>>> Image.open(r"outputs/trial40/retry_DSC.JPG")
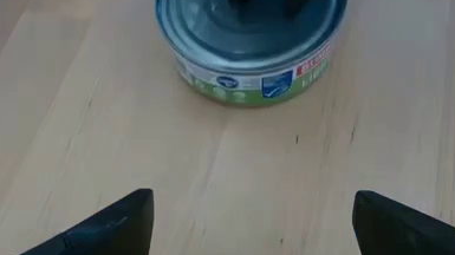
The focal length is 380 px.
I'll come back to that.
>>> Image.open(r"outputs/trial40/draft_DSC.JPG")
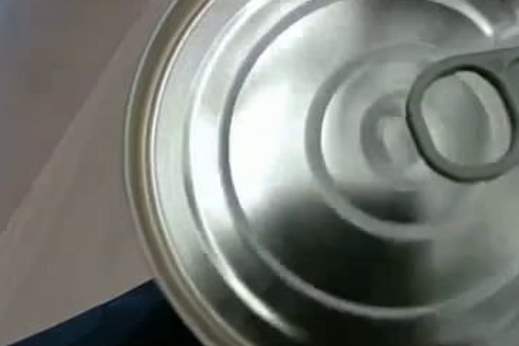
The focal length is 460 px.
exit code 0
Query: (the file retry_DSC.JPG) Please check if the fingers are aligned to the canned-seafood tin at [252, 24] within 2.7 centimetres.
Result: no
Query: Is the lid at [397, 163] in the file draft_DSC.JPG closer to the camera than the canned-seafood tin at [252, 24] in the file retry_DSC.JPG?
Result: yes
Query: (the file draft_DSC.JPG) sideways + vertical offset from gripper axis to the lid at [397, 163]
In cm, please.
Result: right 0.1 centimetres, up 3.5 centimetres
